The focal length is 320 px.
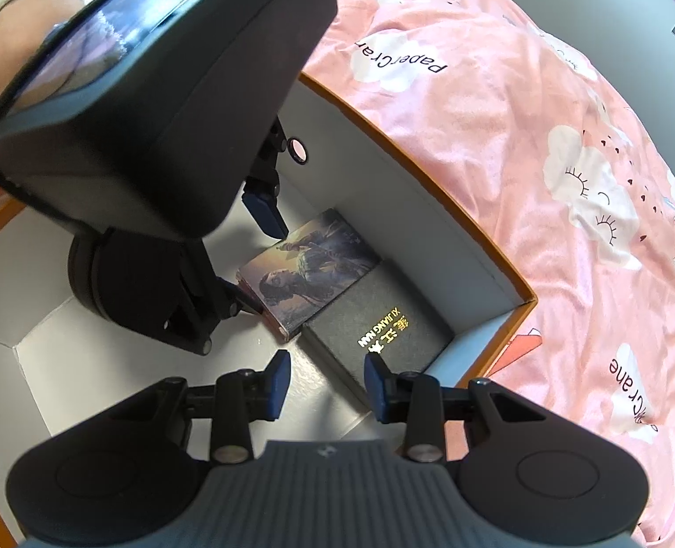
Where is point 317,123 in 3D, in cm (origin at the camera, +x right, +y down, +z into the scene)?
(-1.2, -9.7, 19.3)

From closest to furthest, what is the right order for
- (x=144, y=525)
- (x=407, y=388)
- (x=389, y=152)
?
(x=144, y=525) → (x=407, y=388) → (x=389, y=152)

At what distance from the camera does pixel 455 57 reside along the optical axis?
0.343 metres

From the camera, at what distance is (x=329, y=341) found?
7.75 inches

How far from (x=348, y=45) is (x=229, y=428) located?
0.386 metres

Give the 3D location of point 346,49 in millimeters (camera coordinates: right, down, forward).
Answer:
(13, -254, 307)

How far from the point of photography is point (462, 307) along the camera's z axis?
19.6 centimetres

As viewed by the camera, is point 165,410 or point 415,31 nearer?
point 165,410

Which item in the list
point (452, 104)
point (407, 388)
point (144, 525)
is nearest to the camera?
point (144, 525)

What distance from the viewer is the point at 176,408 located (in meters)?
0.069

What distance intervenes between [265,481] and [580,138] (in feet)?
1.742

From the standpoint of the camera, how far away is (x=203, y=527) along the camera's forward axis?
34mm

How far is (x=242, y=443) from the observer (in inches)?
2.30

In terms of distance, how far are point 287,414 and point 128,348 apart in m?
0.124

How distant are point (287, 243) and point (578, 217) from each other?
317mm

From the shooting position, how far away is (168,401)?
7.0 centimetres

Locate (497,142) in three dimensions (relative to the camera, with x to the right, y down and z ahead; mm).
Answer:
(180, -147, 314)

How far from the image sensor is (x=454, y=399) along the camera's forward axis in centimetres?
8.3

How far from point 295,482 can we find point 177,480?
0.021 metres

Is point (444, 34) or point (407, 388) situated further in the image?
point (444, 34)

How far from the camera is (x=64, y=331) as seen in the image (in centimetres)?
18.6

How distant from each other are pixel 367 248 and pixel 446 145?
0.158m

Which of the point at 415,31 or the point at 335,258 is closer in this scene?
the point at 335,258
